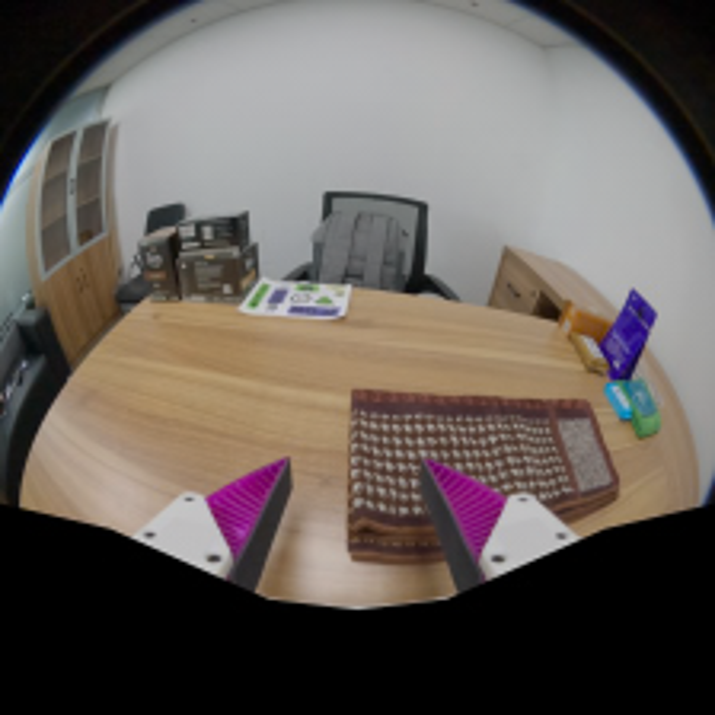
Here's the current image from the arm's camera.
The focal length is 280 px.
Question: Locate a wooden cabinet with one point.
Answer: <550, 288>

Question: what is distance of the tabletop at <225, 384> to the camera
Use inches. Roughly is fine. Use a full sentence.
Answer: The camera is separated from the tabletop at <225, 384> by 13 inches.

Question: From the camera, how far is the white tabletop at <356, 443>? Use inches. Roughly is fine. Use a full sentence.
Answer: I can't tell, because I don't see any white tabletop.

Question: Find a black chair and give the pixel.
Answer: <419, 237>

